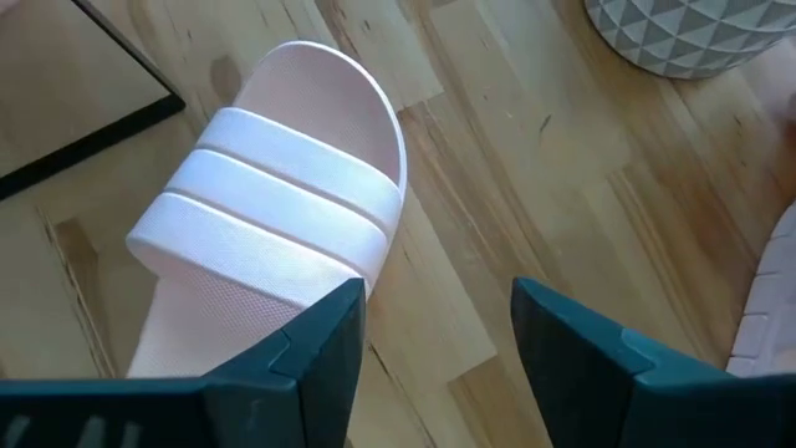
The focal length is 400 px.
Which side of the fingers is the light pink slide at (269, 222) on, and how far over?

left 0.065 m

How far is the light pink slide at (269, 222) from where the picture was taken?

approx. 0.159 m

